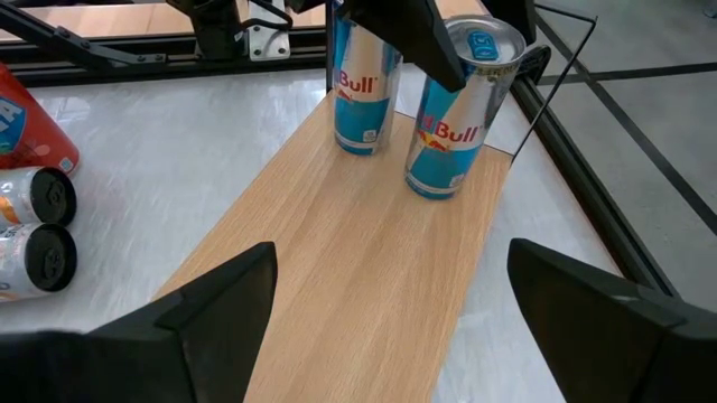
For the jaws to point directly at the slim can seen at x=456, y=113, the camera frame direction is up.
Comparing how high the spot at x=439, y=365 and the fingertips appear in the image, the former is lower.
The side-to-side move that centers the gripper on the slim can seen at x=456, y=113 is 53 millimetres to the right.
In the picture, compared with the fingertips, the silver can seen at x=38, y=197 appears higher.
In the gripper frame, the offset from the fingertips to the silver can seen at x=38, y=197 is 274 millimetres to the left, 45 millimetres down and 181 millimetres forward.
